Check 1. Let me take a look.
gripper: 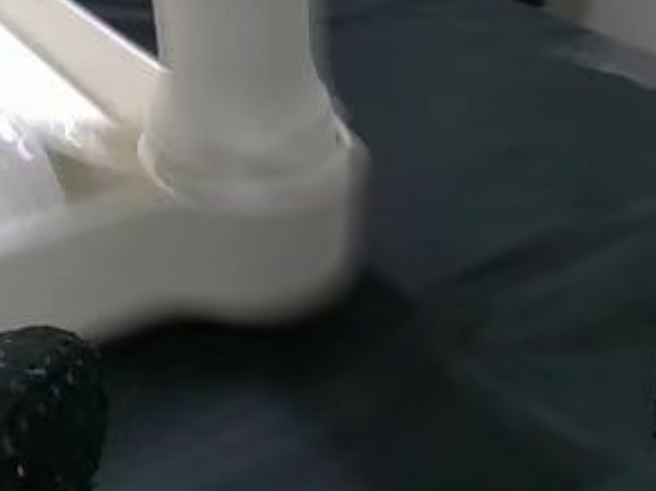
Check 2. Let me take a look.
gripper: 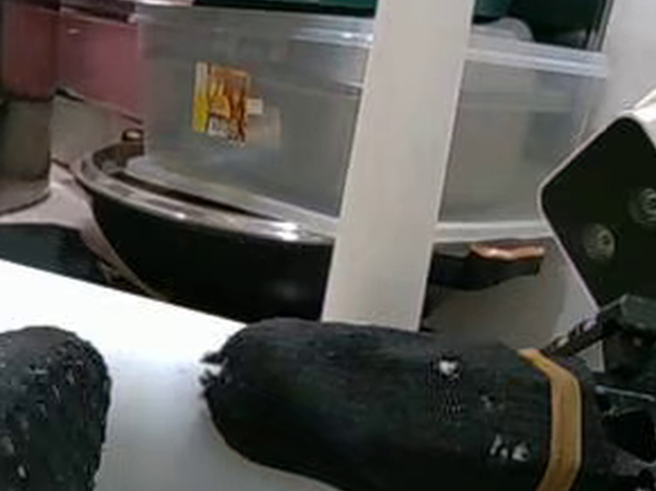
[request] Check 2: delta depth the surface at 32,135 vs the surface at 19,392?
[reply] Approximately 85.1 centimetres.
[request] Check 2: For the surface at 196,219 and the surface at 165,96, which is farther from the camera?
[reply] The surface at 165,96.
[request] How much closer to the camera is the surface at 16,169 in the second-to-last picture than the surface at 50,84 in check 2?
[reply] 70.2 centimetres.
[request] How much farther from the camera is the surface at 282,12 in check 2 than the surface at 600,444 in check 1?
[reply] 44.7 centimetres.
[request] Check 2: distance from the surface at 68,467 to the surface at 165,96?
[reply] Approximately 74.3 centimetres.
